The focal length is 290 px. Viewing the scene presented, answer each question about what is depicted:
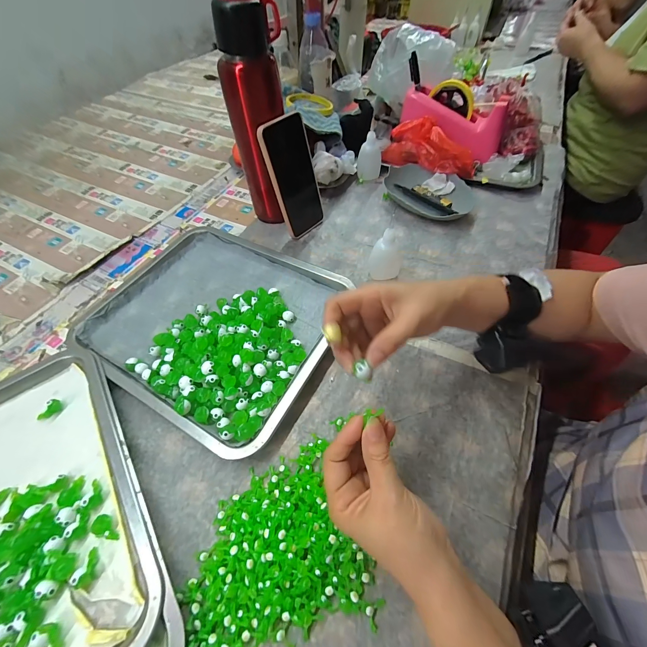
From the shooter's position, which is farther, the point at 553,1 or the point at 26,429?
the point at 553,1

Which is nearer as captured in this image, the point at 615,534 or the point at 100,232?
the point at 615,534

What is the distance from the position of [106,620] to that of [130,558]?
39mm

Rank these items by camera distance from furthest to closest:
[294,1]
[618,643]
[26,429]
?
[294,1], [26,429], [618,643]

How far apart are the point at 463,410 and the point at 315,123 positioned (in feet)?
1.724

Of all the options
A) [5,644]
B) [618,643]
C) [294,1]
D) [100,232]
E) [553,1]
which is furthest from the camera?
[553,1]

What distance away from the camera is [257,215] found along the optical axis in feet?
1.712

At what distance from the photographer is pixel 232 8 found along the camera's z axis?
12.50 inches

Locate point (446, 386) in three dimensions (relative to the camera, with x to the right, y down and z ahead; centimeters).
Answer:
(14.0, 7.1, 33.6)

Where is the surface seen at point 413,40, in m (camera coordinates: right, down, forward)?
(0.155, -0.489, 0.509)

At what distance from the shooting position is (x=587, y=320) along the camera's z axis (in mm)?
313

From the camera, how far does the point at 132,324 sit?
0.403 metres

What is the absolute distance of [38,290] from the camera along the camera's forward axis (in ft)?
1.469

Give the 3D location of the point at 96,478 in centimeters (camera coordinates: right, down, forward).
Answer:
(-22.4, 15.2, 29.0)

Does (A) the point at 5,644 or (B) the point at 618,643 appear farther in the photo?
(A) the point at 5,644

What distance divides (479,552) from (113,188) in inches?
31.81

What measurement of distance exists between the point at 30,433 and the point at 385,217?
55.7 centimetres

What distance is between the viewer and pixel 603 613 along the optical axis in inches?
7.92

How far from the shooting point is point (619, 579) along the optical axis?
0.191m

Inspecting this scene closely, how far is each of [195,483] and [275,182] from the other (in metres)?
0.393

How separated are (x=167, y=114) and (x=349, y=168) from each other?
0.587m

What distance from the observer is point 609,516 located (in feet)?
0.675

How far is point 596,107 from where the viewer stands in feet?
2.489
